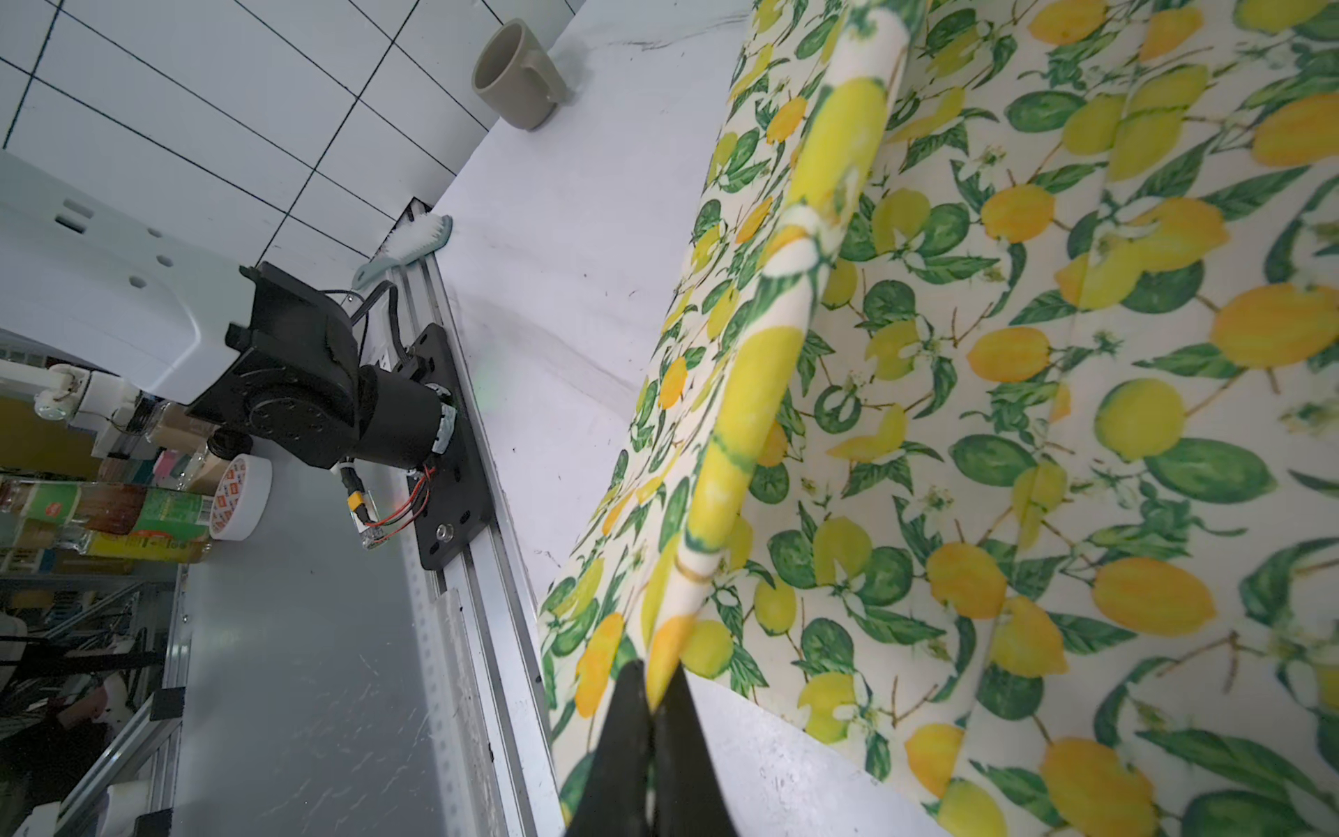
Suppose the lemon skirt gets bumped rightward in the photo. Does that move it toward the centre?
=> no
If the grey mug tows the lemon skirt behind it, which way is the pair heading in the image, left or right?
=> left
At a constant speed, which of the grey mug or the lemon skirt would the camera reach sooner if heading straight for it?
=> the lemon skirt
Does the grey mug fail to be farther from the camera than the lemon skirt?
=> no
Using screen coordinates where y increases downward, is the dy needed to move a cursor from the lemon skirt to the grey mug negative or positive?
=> negative
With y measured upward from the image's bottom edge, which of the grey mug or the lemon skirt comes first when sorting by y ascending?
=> the lemon skirt
